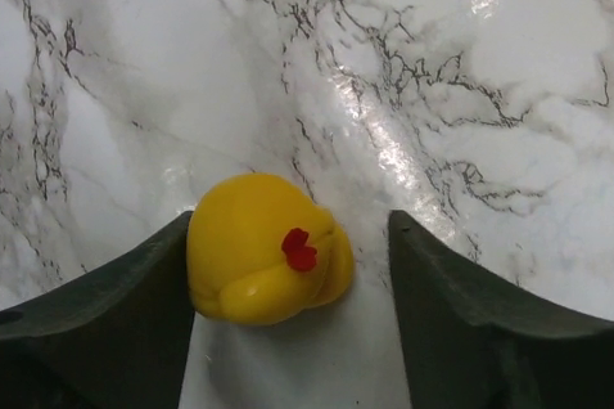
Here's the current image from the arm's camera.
<question>Compute the norm of the vector from the yellow toy at pixel (267, 263) to the worktop at pixel (479, 14). Report lengths in cm. Format: JSON</question>
<answer>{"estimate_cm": 11.5}</answer>
<question>Depth reading at the yellow toy (cm)? Format: JSON</question>
<answer>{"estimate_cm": 10.8}</answer>
<question>What's the minimum gripper opening that fits around the yellow toy (cm)? Format: JSON</question>
<answer>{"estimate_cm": 3.6}</answer>
<question>What's the z-distance of the worktop from the camera (cm)? Format: JSON</question>
<answer>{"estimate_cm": 17.1}</answer>
